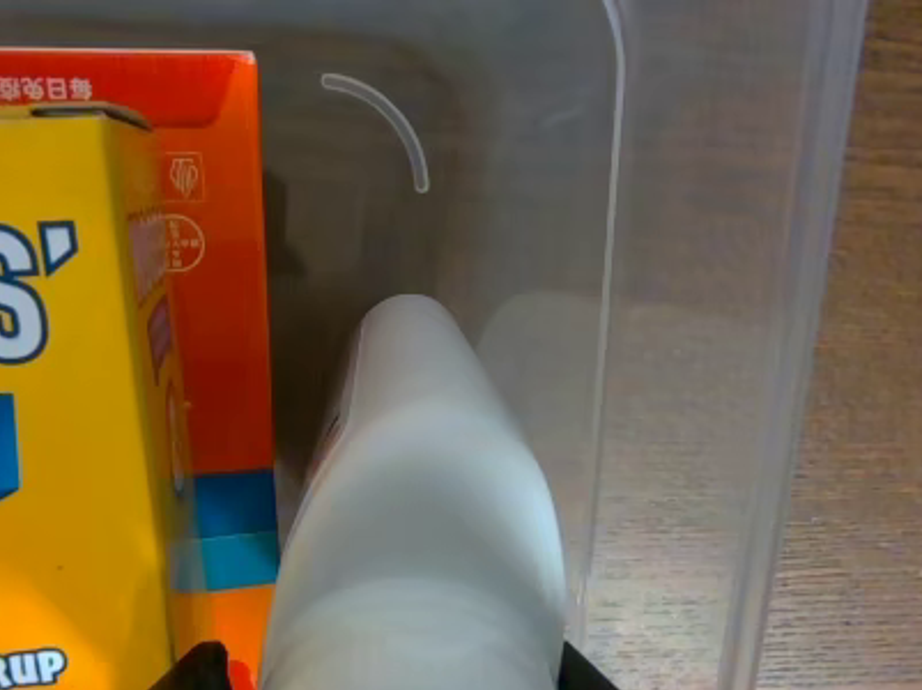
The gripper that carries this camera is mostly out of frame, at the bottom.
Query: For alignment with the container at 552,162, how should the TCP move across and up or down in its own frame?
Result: That's 3.8 cm right and 4.9 cm up.
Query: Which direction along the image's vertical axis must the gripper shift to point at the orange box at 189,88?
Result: I'd say up.
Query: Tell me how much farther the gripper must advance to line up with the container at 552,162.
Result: Around 10.6 cm forward.
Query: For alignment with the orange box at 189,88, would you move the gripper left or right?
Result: Left, no doubt.
